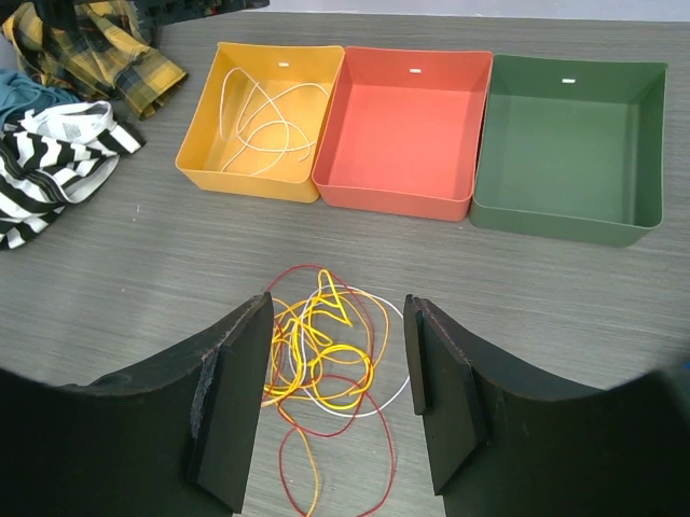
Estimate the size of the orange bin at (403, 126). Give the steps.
Real span: about 20.6 cm
Edge pixels: (388, 211), (412, 50)
Span in the image = sqrt((412 - 388)^2 + (211 - 50)^2) = 163 px
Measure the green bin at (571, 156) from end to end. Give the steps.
Real span: about 20.7 cm
Edge pixels: (565, 238), (574, 60)
Span in the image = sqrt((574 - 565)^2 + (238 - 60)^2) = 178 px
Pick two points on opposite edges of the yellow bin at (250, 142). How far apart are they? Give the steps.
Real span: about 20.7 cm
Edge pixels: (244, 194), (270, 46)
Span in the image = sqrt((270 - 244)^2 + (194 - 46)^2) = 150 px
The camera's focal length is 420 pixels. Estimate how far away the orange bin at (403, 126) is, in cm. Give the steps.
Depth = focal length * real span / span in the image = 420 * 20.6 / 163 = 53.1 cm
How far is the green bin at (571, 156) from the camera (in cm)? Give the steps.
Depth = focal length * real span / span in the image = 420 * 20.7 / 178 = 48.8 cm
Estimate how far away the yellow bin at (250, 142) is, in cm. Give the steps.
Depth = focal length * real span / span in the image = 420 * 20.7 / 150 = 58.0 cm
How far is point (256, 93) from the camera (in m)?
0.620
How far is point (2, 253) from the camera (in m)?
0.608
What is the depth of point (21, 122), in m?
0.594
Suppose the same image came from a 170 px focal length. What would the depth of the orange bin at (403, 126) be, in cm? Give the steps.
Depth = focal length * real span / span in the image = 170 * 20.6 / 163 = 21.5 cm
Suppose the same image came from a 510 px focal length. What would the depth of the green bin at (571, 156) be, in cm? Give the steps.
Depth = focal length * real span / span in the image = 510 * 20.7 / 178 = 59.3 cm
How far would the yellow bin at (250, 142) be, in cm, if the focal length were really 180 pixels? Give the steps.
Depth = focal length * real span / span in the image = 180 * 20.7 / 150 = 24.8 cm
